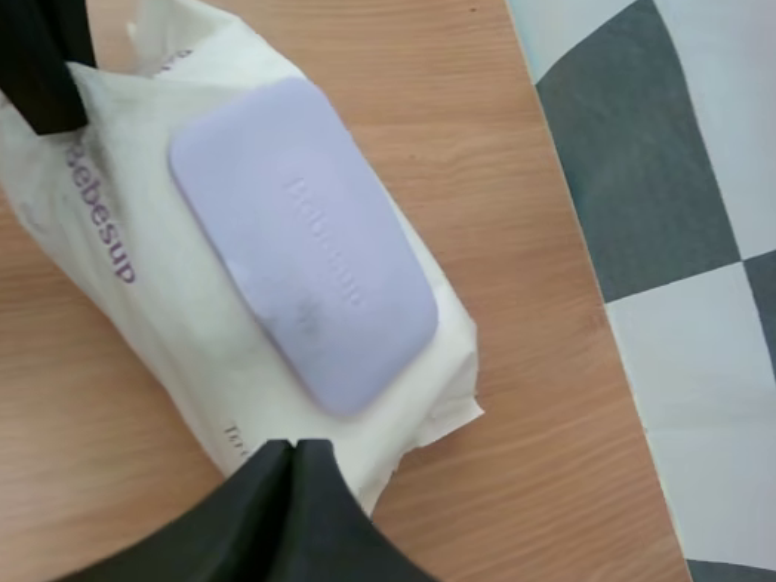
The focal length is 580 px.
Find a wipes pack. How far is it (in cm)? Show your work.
Location: (218, 212)
Edge pixels: (102, 72), (408, 449)
Size in pixels = √((408 - 102)² + (449 - 72)²) = 486 px
True size ≈ 16.9 cm
Depth = focal length × true size / size in pixels = 580 × 16.9 / 486 = 20.2 cm
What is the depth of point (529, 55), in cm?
38.1
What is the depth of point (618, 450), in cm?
33.3
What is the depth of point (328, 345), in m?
0.204
